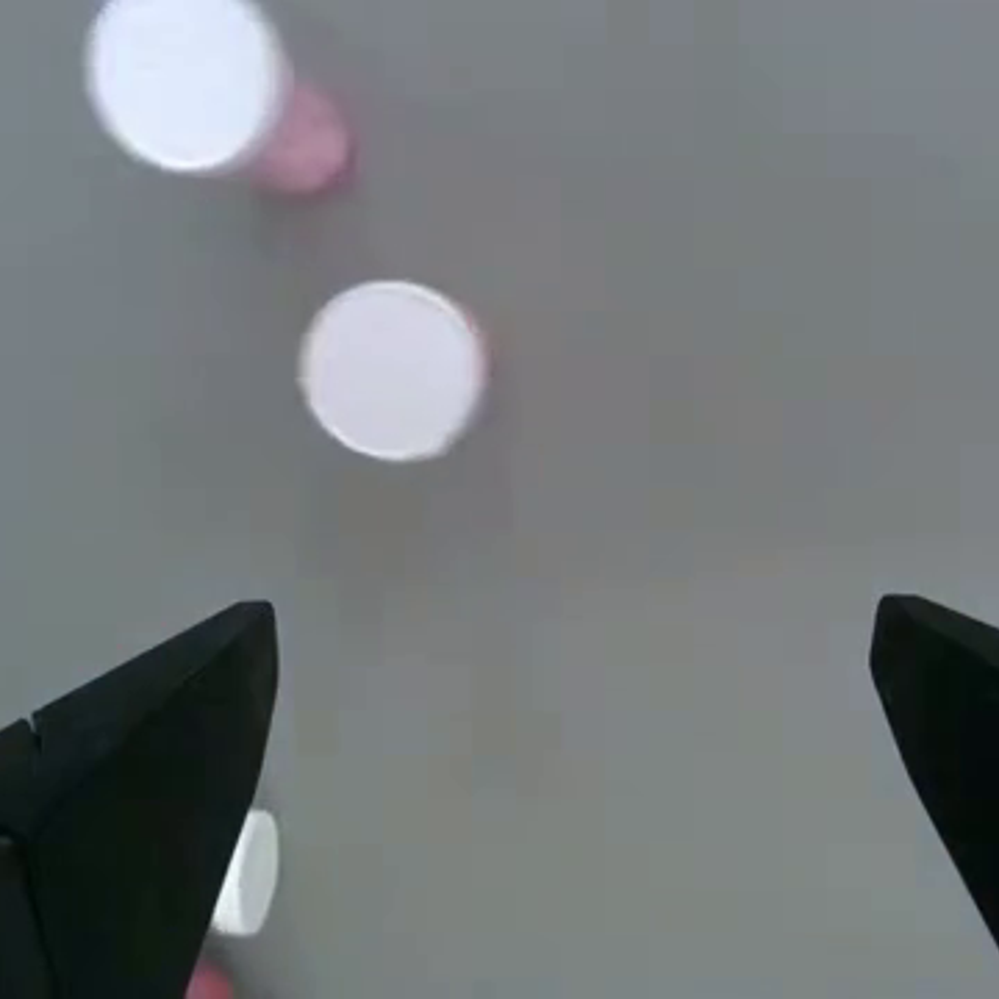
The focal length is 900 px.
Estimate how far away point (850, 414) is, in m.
0.188
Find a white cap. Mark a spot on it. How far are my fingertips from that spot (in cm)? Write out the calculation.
Where the fingertips would meet: at (597, 646), depth: about 10.9 cm
White cap: at (395, 348), depth: about 13.0 cm
Ahead = object depth - fingertip depth = 13.0 - 10.9 = 2.1 cm
Right of the fingertips: about -2.7 cm
Down from the fingertips: about -3.9 cm
Total distance = sqrt(ahead^2 + right^2 + down^2) = sqrt(2.1^2 + (-2.7)^2 + (-3.9)^2) = 5.2 cm
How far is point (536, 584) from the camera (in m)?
0.201
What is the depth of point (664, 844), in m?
0.214
